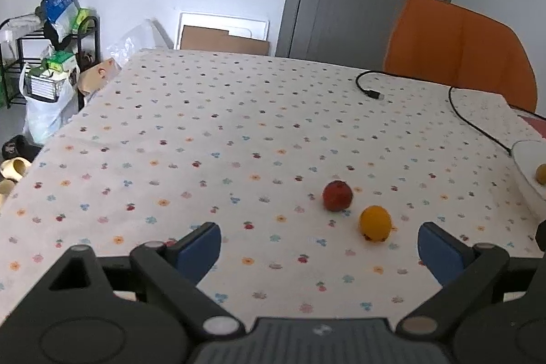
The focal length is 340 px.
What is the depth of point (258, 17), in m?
1.618
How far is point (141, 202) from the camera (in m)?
0.225
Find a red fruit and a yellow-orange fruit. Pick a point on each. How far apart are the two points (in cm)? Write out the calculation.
Red fruit: at (337, 196), depth ≈ 26.3 cm
Yellow-orange fruit: at (375, 223), depth ≈ 24.4 cm
Gap in the image plane ≈ 3.3 cm
Depth gap = 26.3 - 24.4 = 1.9 cm
Distance = √(gap in the image plane² + depth gap²) = √(3.3² + 1.9²) = 3.8 cm
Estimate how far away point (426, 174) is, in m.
0.343
